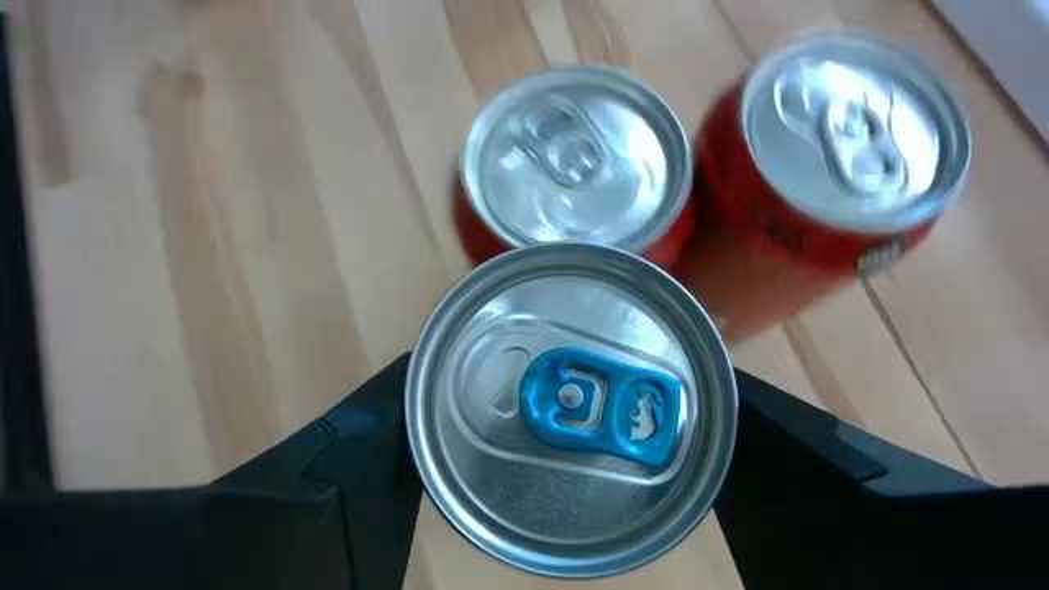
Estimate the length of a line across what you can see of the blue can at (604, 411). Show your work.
Actual span ≈ 5.1 cm
Endpoints: (407, 411), (736, 411)
Span in pixels = 736 − 407 = 329 px
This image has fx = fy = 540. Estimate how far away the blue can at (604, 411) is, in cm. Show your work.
Depth = focal length × actual span / span in pixels = 540 × 5.1 / 329 = 8.4 cm
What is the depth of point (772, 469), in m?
0.07
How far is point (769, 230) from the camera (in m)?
0.13
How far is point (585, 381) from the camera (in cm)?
8.4
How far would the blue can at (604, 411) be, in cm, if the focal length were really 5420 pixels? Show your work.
Depth = focal length × actual span / span in pixels = 5420 × 5.1 / 329 = 84.0 cm
